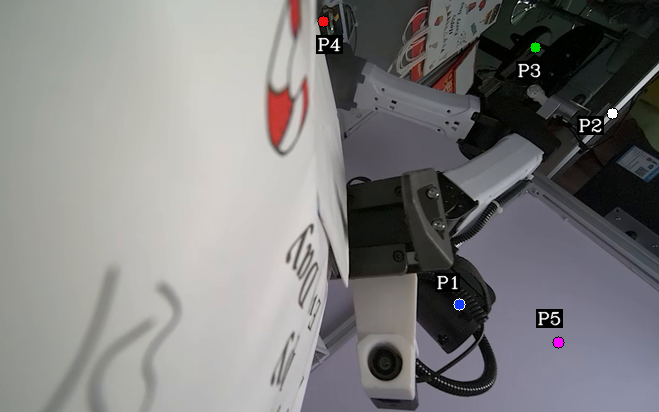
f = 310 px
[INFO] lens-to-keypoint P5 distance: 63.2 centimetres
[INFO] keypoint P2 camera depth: 72.2 centimetres
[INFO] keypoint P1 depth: 28.2 centimetres
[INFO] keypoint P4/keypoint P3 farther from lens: keypoint P3
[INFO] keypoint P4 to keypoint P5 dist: 70.3 centimetres
